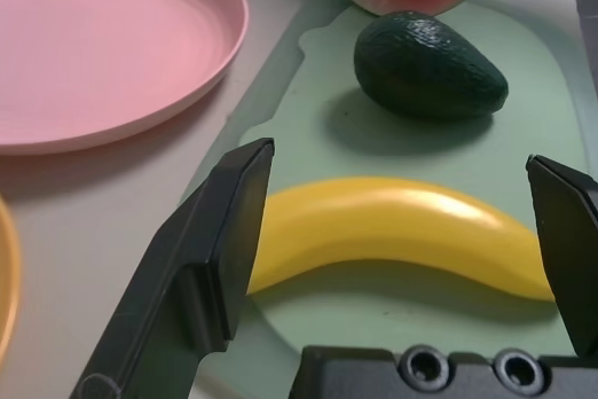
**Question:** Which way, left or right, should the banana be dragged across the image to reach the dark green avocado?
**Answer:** right

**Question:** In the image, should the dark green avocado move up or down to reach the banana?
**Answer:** down

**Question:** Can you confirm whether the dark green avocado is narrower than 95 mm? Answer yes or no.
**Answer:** yes

